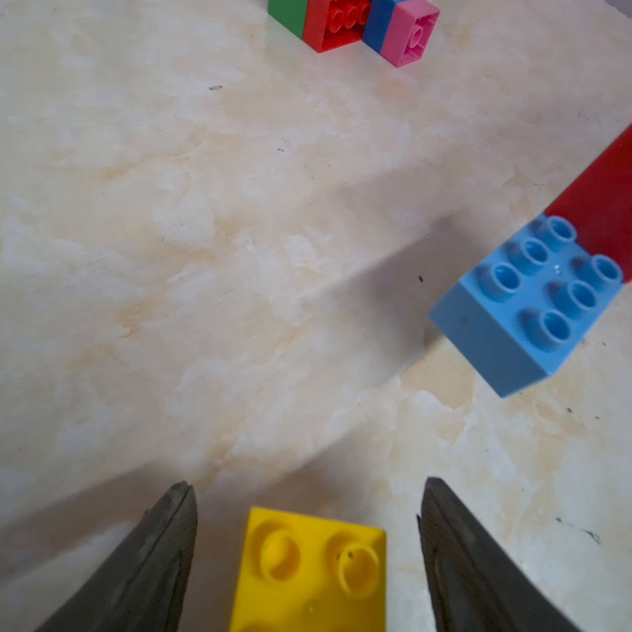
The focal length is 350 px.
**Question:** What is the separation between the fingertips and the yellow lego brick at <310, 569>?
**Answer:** About 2.2 cm from the yellow lego brick at <310, 569>.

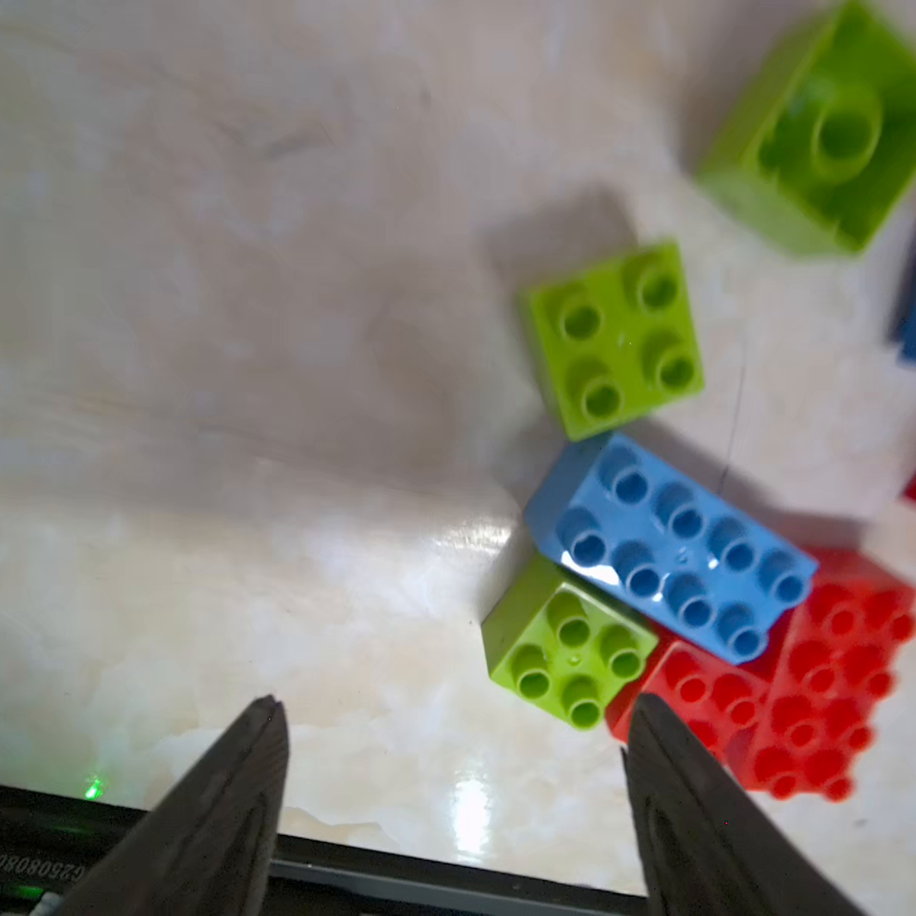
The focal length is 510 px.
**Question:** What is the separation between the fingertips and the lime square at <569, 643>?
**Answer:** About 4.1 cm from the lime square at <569, 643>.

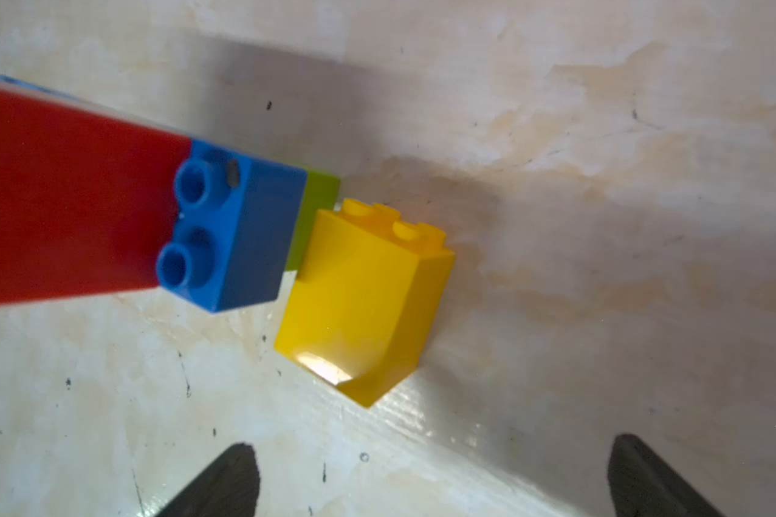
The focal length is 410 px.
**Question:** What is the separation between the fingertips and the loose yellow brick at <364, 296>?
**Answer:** About 4.1 cm from the loose yellow brick at <364, 296>.

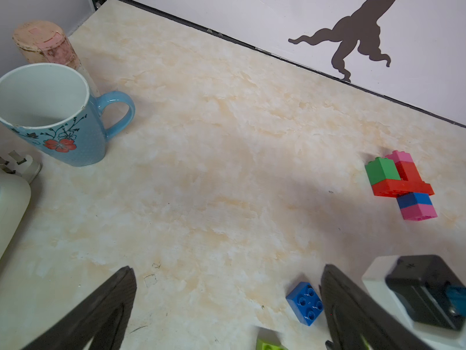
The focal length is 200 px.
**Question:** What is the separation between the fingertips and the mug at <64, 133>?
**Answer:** About 20.4 cm from the mug at <64, 133>.

